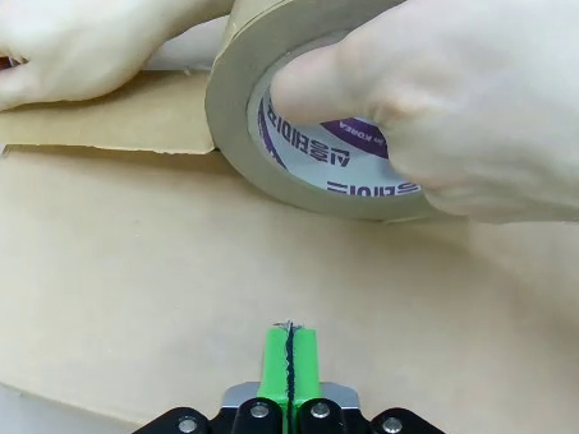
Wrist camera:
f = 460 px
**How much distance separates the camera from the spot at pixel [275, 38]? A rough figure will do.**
around 15 centimeters

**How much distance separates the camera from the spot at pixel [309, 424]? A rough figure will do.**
around 10 centimeters

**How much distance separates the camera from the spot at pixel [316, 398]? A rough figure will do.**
around 11 centimeters

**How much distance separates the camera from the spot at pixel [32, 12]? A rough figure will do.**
around 18 centimeters

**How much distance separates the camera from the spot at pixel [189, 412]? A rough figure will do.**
around 10 centimeters

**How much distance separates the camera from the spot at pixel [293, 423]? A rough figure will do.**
around 11 centimeters

